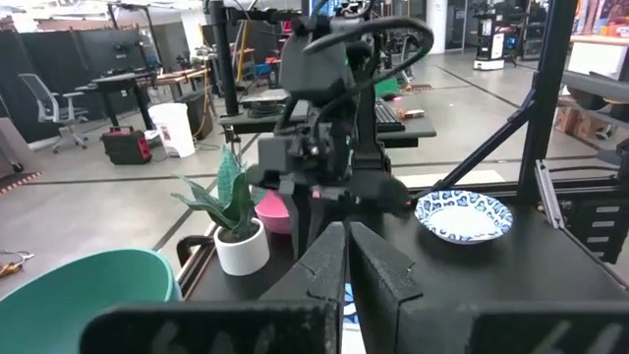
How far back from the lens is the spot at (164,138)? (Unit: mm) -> 3858
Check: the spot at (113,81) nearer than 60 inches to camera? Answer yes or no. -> no
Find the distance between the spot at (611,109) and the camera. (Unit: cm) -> 245.1
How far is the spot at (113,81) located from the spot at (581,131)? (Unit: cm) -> 520.2
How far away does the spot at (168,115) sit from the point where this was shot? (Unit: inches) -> 145.3
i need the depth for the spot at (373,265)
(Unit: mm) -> 73
